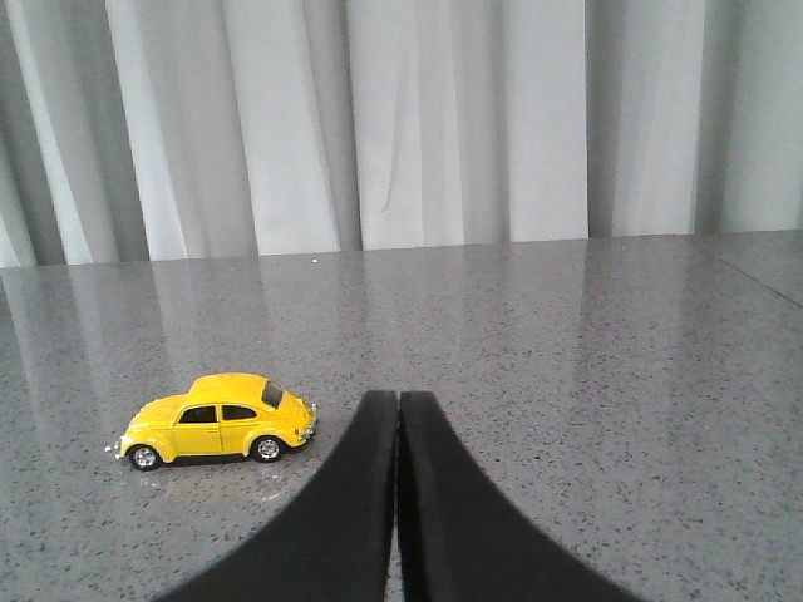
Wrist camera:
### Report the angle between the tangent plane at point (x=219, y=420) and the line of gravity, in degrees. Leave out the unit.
20

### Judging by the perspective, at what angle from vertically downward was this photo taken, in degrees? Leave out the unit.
70

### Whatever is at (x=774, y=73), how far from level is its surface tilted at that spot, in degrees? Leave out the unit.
84

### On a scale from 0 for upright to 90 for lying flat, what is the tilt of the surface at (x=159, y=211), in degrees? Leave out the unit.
5

